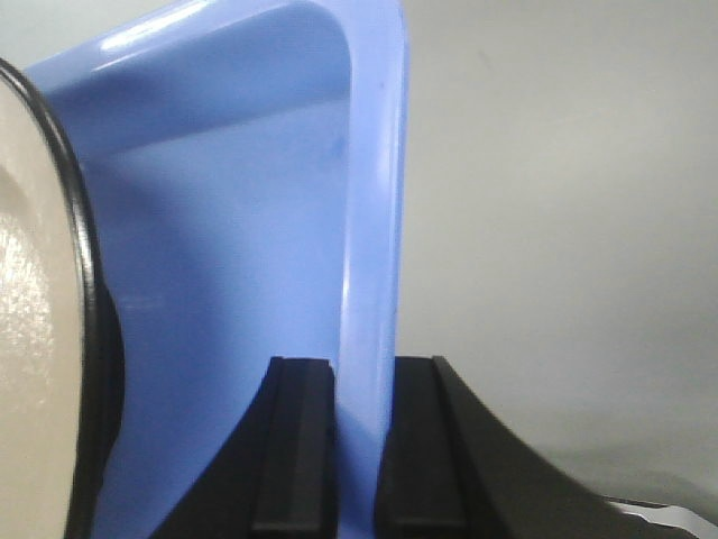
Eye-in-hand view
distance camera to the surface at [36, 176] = 0.13 metres.
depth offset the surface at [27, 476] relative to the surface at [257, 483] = 0.07 metres.
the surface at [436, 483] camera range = 0.08 metres.
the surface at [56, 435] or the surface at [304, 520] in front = The surface at [304, 520].
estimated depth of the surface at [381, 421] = 0.10 metres.
